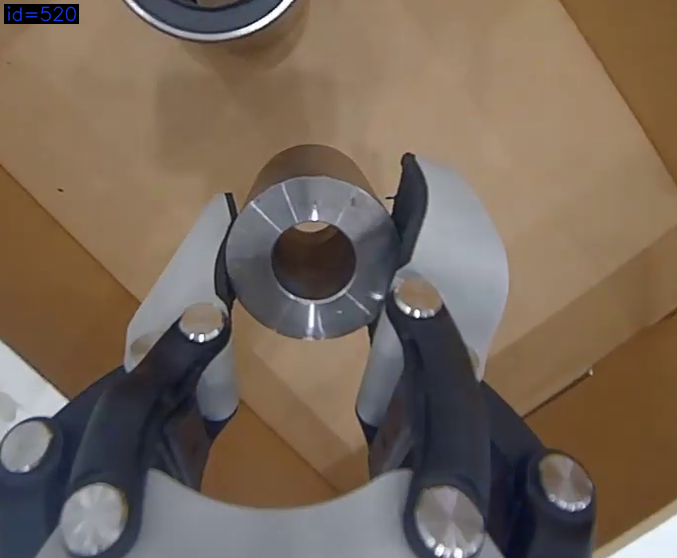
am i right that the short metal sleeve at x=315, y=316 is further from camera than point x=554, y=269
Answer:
no
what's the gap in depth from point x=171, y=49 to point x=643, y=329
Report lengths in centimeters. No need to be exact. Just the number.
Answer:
7
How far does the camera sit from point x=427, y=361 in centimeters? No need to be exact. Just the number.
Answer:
8
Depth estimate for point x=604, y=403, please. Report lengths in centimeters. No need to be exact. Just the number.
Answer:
22
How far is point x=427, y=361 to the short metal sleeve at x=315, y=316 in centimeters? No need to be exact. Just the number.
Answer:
4
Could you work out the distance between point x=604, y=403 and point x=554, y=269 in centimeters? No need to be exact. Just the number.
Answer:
6
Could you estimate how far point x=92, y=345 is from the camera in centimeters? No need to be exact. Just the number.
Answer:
16
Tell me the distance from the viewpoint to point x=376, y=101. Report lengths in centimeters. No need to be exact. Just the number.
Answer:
17
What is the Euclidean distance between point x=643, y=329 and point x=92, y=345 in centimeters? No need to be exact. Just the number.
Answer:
23
